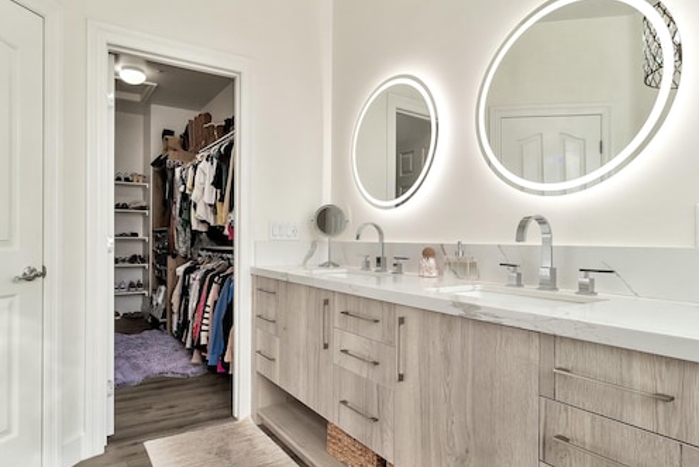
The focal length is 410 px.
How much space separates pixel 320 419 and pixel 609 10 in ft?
7.35

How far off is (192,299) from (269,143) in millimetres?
1627

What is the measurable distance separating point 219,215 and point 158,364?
4.56ft

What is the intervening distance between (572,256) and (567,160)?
37 centimetres

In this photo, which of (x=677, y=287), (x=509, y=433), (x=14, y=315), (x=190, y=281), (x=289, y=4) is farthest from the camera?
(x=190, y=281)

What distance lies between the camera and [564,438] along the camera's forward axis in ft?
3.20

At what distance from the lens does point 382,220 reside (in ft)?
8.09

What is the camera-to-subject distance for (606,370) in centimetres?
91

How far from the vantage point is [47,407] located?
1749 mm

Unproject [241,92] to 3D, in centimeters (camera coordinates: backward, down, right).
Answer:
(-250, -87, -67)

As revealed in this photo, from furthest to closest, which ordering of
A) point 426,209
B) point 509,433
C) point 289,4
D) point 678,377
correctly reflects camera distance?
point 289,4, point 426,209, point 509,433, point 678,377

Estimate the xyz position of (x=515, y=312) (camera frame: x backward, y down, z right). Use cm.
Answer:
(-108, 20, 42)

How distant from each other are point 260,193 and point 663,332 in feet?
6.92

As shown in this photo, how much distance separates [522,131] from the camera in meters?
1.78

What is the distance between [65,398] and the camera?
1.86 m

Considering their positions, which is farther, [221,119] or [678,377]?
[221,119]

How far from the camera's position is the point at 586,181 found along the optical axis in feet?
5.12

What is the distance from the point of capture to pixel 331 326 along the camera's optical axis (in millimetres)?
1763

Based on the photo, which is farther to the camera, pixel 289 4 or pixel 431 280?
pixel 289 4

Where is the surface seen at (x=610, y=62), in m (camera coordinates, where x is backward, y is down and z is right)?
(-1.52, -0.60, 0.91)

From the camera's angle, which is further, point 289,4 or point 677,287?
point 289,4

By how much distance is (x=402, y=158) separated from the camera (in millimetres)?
2356

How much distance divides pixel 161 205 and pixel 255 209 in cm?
316
